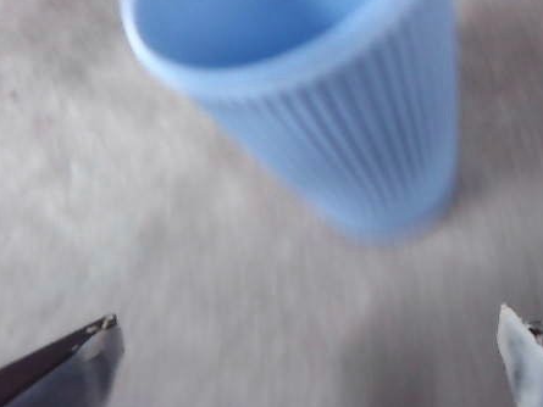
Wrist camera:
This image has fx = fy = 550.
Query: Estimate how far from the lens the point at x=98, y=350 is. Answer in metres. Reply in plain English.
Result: The point at x=98, y=350 sits about 0.116 m away.
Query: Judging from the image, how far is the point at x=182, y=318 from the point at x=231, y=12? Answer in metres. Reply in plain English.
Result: It's about 0.120 m.
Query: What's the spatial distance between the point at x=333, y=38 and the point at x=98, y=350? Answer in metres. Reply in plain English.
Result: ~0.080 m
